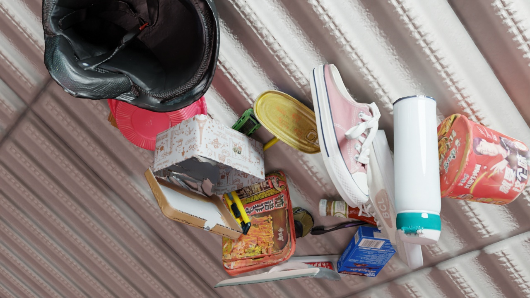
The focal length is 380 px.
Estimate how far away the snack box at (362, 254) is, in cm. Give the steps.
Opposite edges: (376, 228), (347, 274)
Real span across the line of sight ≈ 11.0 cm
Apparent span = sqrt((376 - 347)^2 + (274 - 228)^2) = 54 px
Depth = focal length * real span / apparent span = 380 * 11.0 / 54 = 77.4 cm
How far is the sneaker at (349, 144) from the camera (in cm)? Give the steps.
Opposite edges: (332, 64), (355, 207)
Real span across the line of sight ≈ 23.0 cm
Apparent span = sqrt((355 - 332)^2 + (207 - 64)^2) = 145 px
Depth = focal length * real span / apparent span = 380 * 23.0 / 145 = 60.3 cm
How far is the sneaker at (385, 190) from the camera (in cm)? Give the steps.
Opposite edges: (377, 131), (420, 267)
Real span across the line of sight ≈ 24.5 cm
Apparent span = sqrt((420 - 377)^2 + (267 - 131)^2) = 143 px
Depth = focal length * real span / apparent span = 380 * 24.5 / 143 = 65.1 cm
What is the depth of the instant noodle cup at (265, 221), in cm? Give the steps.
Opposite edges: (267, 173), (266, 266)
Real span across the line of sight ≈ 18.9 cm
Apparent span = sqrt((267 - 266)^2 + (266 - 173)^2) = 93 px
Depth = focal length * real span / apparent span = 380 * 18.9 / 93 = 77.2 cm
